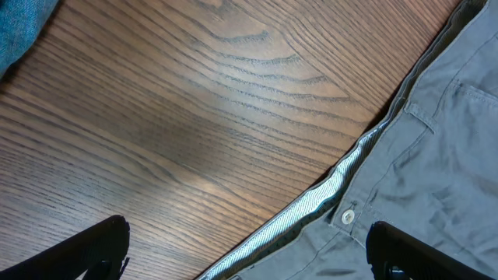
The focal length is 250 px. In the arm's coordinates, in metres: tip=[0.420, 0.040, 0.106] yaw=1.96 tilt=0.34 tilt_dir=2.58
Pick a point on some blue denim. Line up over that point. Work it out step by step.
Blue denim: pixel (25, 14)
Going straight down, the gripper lands at: (208, 148)
Offset right in the image: about -0.095 m
Offset up in the image: about 0.087 m
Image right, in the arm's axes = (cos(yaw), sin(yaw)) = (cos(1.96), sin(1.96)) = (-0.379, 0.925)
Image up, in the arm's axes = (-sin(yaw), cos(yaw)) = (-0.925, -0.379)
Move = offset right * image right + offset up * image up = -0.095 * (-0.379, 0.925) + 0.087 * (-0.925, -0.379) = (-0.044, -0.121) m
Target = tip + move = (0.420, 0.040) + (-0.044, -0.121) = (0.376, -0.081) m
Length of the move = sqrt((-0.044)^2 + (-0.121)^2) = 0.129 m
Already lined up (within 0.02 m)? 0.129 >= 0.02, so no
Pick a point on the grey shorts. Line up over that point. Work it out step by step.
Grey shorts: pixel (414, 180)
Going straight down, the gripper lands at: (208, 148)
Offset right in the image: about 0.219 m
Offset up in the image: about -0.053 m
Image right, in the arm's axes = (cos(yaw), sin(yaw)) = (cos(1.96), sin(1.96)) = (-0.379, 0.925)
Image up, in the arm's axes = (-sin(yaw), cos(yaw)) = (-0.925, -0.379)
Move = offset right * image right + offset up * image up = 0.219 * (-0.379, 0.925) + (-0.053) * (-0.925, -0.379) = (-0.034, 0.223) m
Target = tip + move = (0.420, 0.040) + (-0.034, 0.223) = (0.386, 0.263) m
Length of the move = sqrt((-0.034)^2 + 0.223^2) = 0.226 m
Already lined up (within 0.02 m)? 0.226 >= 0.02, so no
